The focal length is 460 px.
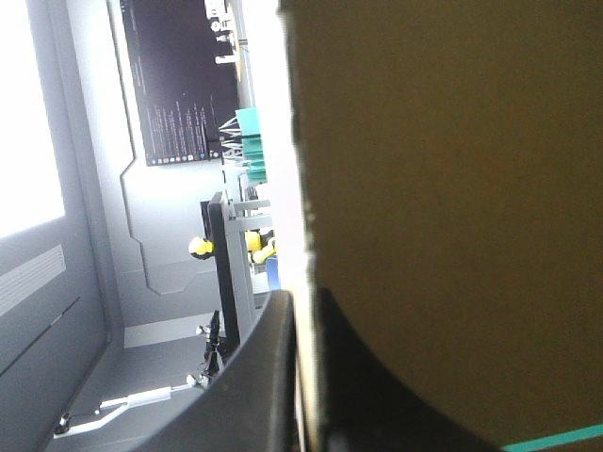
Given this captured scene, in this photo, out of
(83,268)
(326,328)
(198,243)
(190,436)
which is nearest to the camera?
(190,436)

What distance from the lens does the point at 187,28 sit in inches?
167.08

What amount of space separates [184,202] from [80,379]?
172.0 cm

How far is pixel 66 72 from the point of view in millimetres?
4227

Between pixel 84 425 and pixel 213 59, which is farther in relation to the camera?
pixel 213 59

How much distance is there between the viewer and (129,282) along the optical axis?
14.912 feet

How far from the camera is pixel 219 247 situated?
153.1 centimetres

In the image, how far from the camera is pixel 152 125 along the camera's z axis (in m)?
4.37

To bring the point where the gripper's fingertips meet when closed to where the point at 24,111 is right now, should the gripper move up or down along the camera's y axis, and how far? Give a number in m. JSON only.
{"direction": "up", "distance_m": 0.727}

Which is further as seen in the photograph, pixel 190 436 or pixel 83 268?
pixel 83 268

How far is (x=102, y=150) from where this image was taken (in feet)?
14.37

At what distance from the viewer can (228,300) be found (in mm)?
1551

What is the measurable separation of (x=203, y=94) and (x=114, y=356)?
256.3cm

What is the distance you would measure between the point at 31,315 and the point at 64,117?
181.8cm

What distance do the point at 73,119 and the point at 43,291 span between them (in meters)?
1.64

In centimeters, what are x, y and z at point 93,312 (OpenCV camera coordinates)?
(-183.6, 98.8, 422.9)

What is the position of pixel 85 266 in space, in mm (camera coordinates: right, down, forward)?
(-1891, 573, 4177)

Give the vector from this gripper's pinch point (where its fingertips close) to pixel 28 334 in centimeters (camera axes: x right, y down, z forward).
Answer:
(-186.0, 88.3, 313.3)

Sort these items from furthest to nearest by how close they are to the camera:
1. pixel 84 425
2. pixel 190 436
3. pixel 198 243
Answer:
pixel 198 243 > pixel 84 425 > pixel 190 436

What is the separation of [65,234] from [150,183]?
34.43 inches

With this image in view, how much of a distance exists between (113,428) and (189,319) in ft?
3.97

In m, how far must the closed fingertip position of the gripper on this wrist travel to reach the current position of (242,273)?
1.48

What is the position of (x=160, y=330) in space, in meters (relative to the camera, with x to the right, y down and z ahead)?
(-1.337, 1.244, 4.565)

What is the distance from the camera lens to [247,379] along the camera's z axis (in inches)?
3.06

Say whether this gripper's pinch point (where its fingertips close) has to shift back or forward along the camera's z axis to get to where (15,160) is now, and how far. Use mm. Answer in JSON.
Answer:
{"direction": "forward", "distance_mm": 3262}

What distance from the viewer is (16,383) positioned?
3.06m

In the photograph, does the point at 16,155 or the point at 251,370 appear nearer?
the point at 251,370
